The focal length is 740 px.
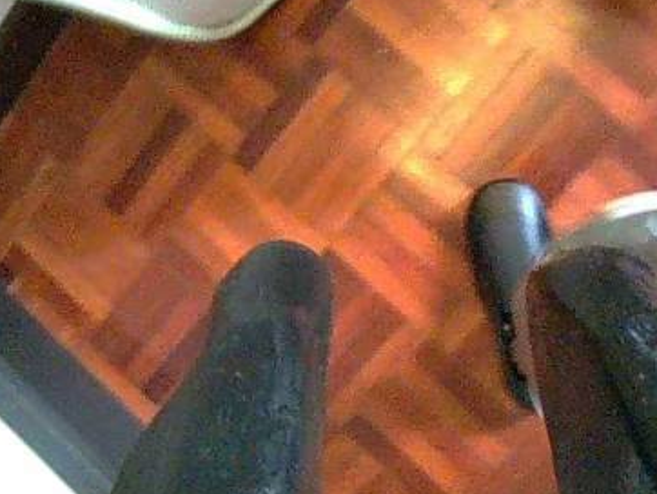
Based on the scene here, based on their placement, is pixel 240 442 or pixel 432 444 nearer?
pixel 240 442

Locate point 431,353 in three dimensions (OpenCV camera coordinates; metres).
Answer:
(0.097, 0.101, 0.679)

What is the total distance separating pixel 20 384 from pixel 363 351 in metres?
0.336

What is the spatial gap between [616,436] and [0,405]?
0.744 m

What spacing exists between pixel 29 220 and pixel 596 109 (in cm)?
56.1

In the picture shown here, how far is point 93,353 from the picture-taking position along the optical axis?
2.510 feet

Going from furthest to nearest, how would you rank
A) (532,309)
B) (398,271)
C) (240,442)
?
(398,271)
(532,309)
(240,442)

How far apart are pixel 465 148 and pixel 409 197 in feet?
0.223

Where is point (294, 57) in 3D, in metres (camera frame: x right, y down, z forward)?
(-0.030, -0.173, 0.670)

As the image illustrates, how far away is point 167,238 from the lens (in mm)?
723

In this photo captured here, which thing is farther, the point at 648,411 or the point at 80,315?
the point at 80,315

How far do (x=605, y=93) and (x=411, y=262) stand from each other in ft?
0.750

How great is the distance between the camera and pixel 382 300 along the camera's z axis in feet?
2.244

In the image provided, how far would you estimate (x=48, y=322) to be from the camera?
30.51 inches

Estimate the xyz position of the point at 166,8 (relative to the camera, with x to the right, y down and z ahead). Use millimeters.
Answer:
(-111, -163, 503)

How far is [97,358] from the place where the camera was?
0.765 m

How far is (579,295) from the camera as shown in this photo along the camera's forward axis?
0.273 ft

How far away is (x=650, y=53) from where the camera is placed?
1.979ft

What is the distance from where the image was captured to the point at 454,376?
67.6 centimetres

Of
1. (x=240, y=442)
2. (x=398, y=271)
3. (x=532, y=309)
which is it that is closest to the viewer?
(x=240, y=442)

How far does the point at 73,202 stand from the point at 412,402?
38.9 cm

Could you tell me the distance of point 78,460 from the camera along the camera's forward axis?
2.359 feet

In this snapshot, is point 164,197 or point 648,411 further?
point 164,197
